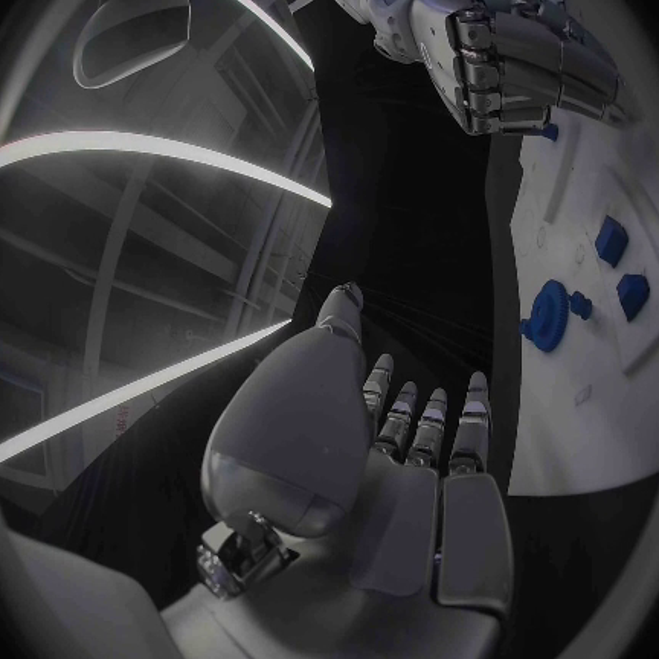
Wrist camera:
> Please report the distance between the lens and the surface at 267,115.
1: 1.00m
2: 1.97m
2
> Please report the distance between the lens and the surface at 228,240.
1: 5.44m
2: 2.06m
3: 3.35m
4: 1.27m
2
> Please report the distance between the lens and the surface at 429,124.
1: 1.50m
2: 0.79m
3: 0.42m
2
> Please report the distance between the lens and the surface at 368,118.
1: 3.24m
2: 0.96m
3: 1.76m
2
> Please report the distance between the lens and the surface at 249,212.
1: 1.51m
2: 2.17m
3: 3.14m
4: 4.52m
2
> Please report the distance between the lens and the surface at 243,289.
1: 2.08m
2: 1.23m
1
